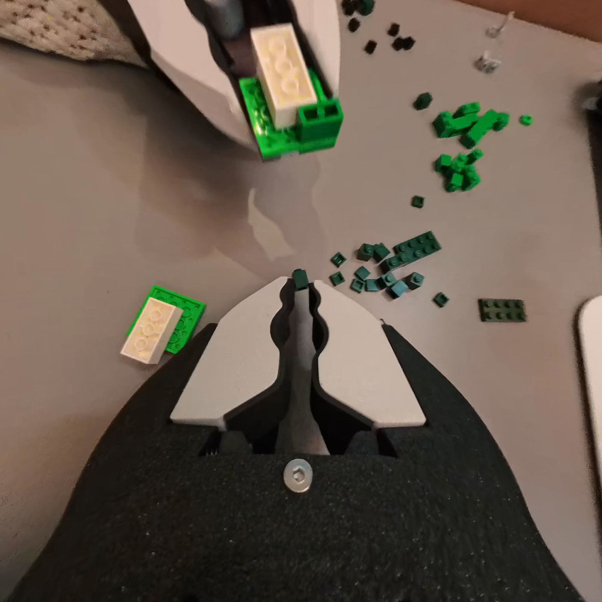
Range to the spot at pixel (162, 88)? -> 0.188 meters.
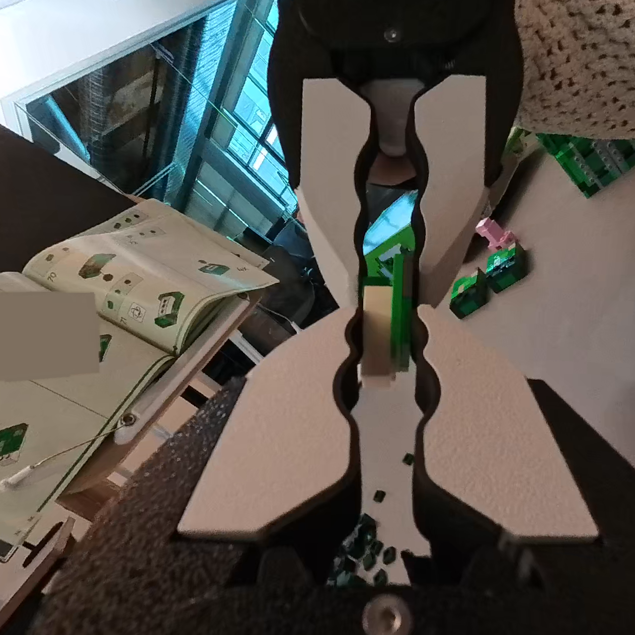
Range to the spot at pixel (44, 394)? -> 0.390 meters.
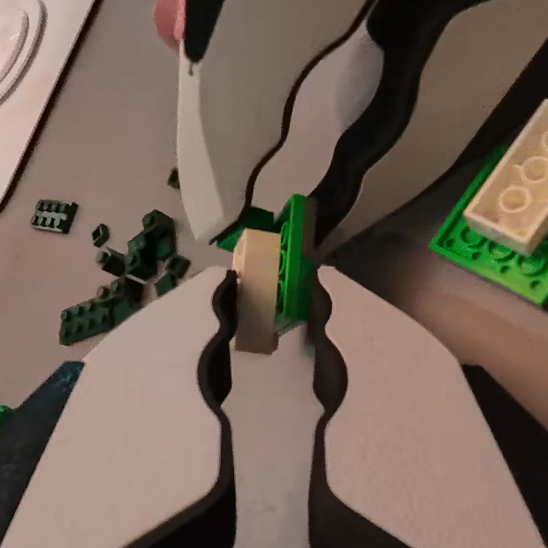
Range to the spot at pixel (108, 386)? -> 0.088 meters.
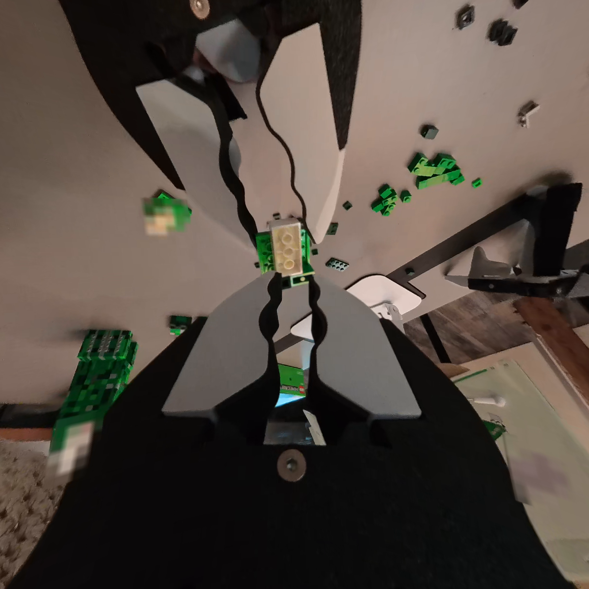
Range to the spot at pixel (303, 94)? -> 0.094 meters.
